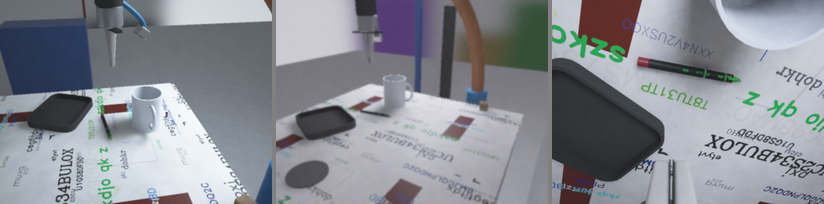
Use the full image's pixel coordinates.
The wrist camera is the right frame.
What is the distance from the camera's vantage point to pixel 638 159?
34.1cm

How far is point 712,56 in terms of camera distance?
0.266 meters

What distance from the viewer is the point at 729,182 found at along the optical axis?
1.366 ft

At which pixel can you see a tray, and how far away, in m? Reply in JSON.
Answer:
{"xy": [583, 122], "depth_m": 0.307}

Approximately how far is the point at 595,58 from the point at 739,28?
174mm

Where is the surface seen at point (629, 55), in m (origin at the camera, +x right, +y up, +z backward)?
(-0.068, 0.054, -0.258)

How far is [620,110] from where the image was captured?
0.980 ft

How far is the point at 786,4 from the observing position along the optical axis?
19.0 cm

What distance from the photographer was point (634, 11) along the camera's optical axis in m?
0.231

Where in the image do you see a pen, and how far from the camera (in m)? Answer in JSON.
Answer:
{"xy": [687, 70], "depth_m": 0.263}

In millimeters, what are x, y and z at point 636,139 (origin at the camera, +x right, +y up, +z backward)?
(-79, -57, -332)

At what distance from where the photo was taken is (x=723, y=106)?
0.310m

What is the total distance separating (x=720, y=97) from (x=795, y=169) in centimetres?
22.3

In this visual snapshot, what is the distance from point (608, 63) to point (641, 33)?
5.5 cm

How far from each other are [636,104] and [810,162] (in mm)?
318

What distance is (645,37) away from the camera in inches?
9.75
